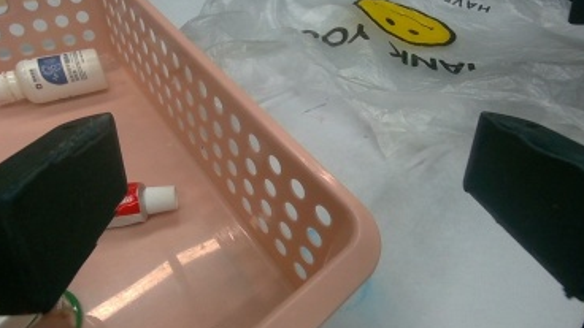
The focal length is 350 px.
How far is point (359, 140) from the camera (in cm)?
26.0
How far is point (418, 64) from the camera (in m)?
0.335
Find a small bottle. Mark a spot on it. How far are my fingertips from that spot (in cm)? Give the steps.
Where the fingertips would meet: pixel (293, 131), depth ≈ 10.8 cm
Small bottle: pixel (54, 78), depth ≈ 23.7 cm
Ahead = object depth - fingertip depth = 23.7 - 10.8 = 12.9 cm
Right of the fingertips ≈ -16.0 cm
Down from the fingertips ≈ -4.3 cm
Straight-line distance = √(ahead² + right² + down²) = √(12.9² + (-16.0)² + (-4.3)²) = 21.0 cm
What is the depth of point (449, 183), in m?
0.239
